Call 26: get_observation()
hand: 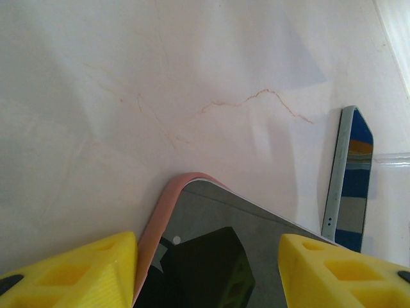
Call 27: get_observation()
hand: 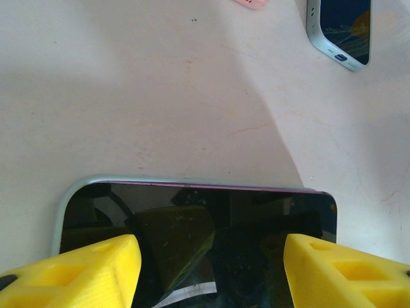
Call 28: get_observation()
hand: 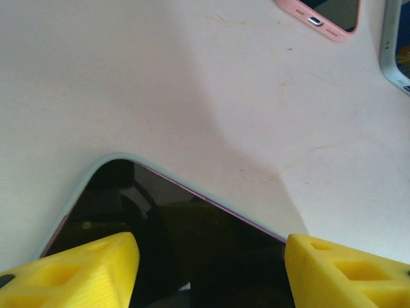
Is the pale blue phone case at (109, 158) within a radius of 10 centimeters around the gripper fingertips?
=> Yes
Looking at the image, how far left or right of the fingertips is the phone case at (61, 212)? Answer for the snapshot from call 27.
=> 5.5 centimeters left
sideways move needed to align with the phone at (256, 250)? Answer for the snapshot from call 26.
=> 2.3 centimeters right
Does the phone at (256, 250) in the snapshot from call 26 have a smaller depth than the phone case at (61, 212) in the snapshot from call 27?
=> No
